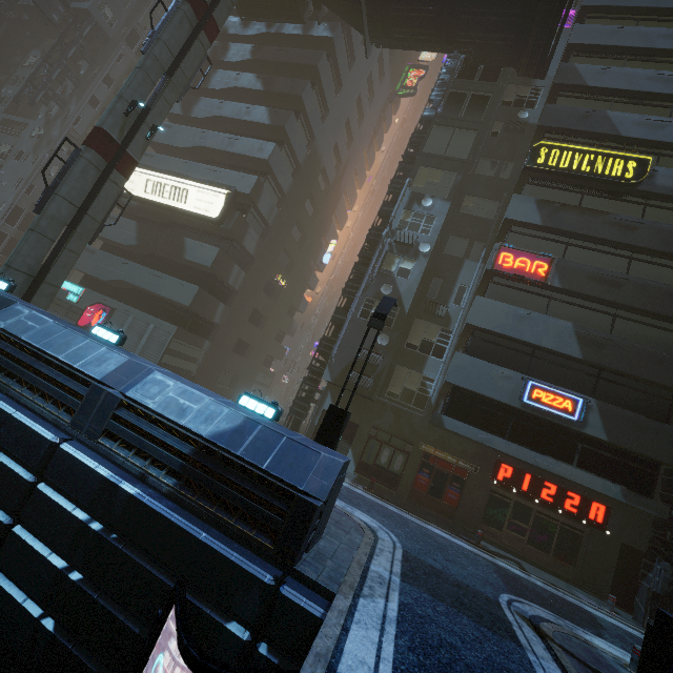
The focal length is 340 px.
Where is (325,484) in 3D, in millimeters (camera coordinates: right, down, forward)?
(-233, 3123, 7113)

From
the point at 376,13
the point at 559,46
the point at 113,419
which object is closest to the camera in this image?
the point at 113,419

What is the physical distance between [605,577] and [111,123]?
29.9 metres

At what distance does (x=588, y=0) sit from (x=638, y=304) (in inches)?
757

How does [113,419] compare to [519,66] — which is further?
[519,66]

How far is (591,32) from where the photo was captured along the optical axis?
63.1 ft

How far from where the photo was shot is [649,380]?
13.9m

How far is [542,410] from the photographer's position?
14.4m

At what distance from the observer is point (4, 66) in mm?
41062

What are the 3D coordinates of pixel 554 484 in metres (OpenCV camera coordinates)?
(10.28, 6.96, 15.86)

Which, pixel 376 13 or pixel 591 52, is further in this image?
pixel 376 13

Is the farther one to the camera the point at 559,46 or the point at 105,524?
the point at 559,46

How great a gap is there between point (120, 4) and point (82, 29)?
589cm

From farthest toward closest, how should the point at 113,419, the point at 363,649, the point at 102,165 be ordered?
the point at 102,165 → the point at 113,419 → the point at 363,649

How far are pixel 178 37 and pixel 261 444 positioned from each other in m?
20.4

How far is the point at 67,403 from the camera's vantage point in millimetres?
8500

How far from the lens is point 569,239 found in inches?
648

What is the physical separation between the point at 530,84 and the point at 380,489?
1085 inches

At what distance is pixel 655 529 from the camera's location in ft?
44.7

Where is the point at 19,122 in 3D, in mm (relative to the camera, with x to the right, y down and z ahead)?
(-35185, -23748, 37344)

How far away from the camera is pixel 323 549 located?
7656mm

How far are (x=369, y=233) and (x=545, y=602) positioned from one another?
19359 mm

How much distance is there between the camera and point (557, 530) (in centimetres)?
1584
